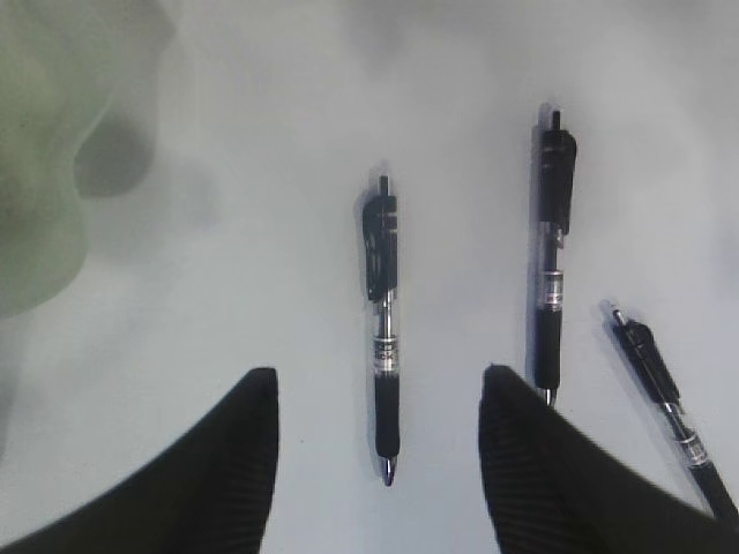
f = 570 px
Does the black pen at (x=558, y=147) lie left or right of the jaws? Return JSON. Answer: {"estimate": "right"}
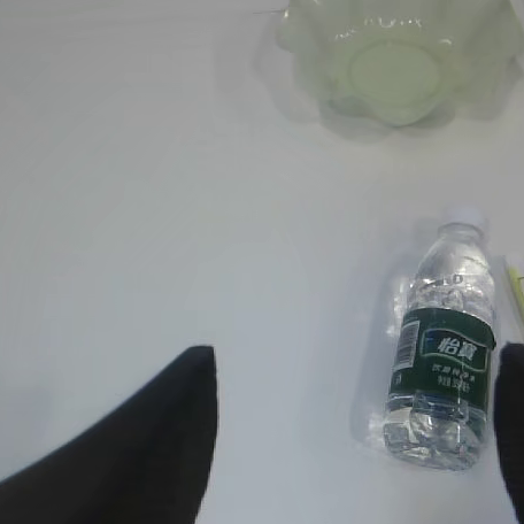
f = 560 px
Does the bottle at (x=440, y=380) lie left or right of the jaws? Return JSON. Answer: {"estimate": "right"}
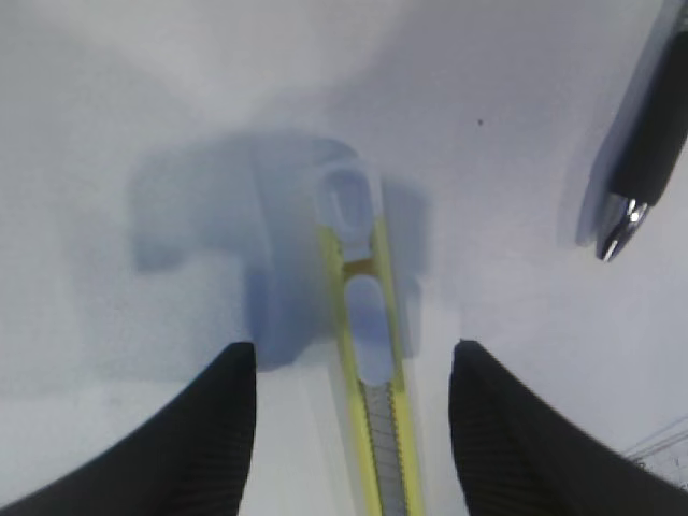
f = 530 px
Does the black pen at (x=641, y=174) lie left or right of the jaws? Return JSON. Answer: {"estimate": "right"}
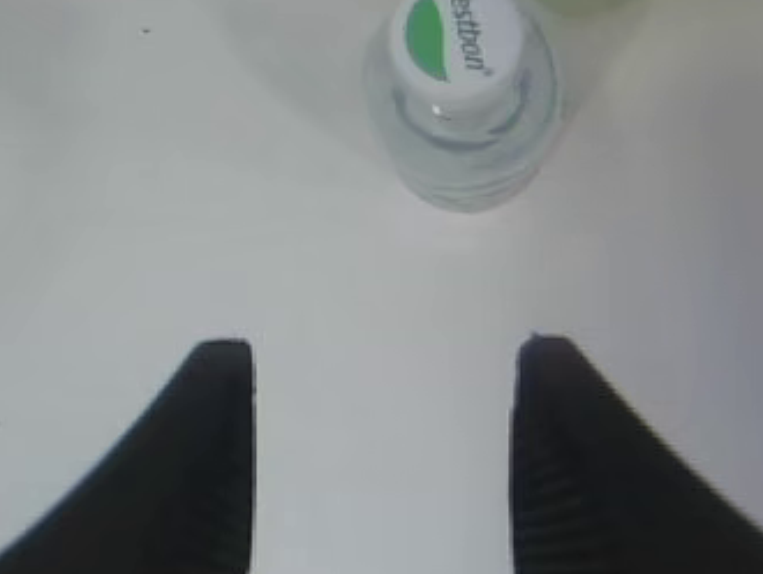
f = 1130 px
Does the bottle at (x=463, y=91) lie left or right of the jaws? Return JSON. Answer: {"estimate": "right"}
